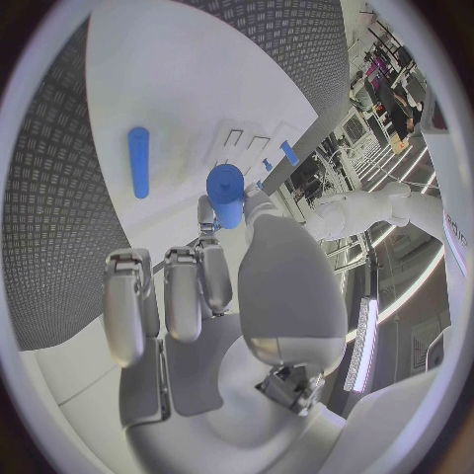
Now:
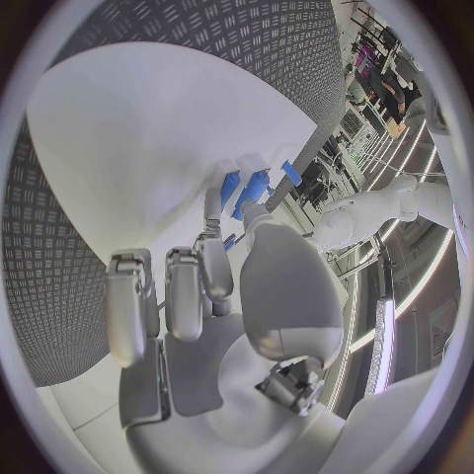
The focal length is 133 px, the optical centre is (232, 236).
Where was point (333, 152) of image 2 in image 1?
[332, 150]
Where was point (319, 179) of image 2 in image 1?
[316, 175]
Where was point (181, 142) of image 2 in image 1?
[196, 91]
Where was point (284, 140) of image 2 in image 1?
[285, 120]
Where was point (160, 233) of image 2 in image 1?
[163, 177]
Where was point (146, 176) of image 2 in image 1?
[163, 112]
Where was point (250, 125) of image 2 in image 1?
[255, 95]
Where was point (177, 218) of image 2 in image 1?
[180, 166]
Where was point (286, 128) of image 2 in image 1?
[288, 108]
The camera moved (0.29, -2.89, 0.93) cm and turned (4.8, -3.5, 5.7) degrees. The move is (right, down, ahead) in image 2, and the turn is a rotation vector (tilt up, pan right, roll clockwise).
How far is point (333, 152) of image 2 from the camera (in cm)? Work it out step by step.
Same point in image 1: (332, 150)
Lens distortion: too large to triangulate
Depth: about 55.1 cm
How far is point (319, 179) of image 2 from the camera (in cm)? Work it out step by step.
Same point in image 1: (316, 175)
Lens distortion: too large to triangulate
Depth: about 159.1 cm
